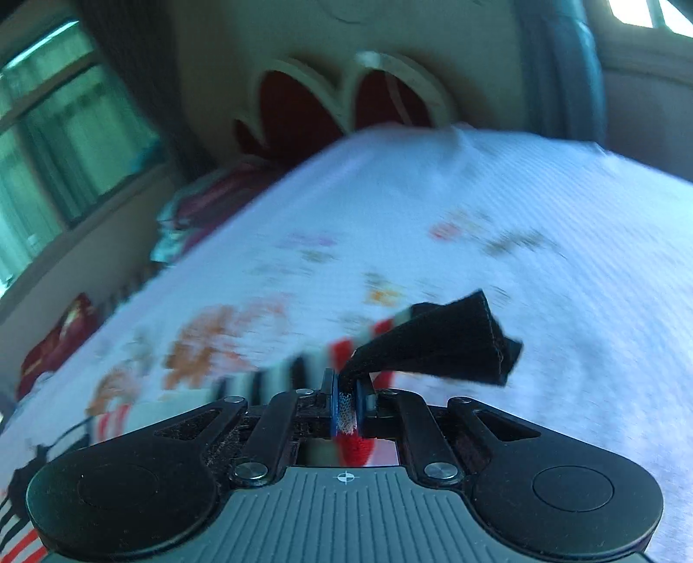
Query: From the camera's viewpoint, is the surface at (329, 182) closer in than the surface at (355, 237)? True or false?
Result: False.
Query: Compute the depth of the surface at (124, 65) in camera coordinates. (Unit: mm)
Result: 1070 millimetres.
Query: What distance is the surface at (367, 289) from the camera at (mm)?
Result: 294 millimetres.
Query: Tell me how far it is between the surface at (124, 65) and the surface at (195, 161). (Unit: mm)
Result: 767 millimetres.
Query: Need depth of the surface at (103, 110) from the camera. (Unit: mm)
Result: 1504 millimetres.
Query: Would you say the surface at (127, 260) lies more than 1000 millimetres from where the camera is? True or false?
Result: True.
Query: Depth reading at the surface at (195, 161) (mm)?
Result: 1562 millimetres.
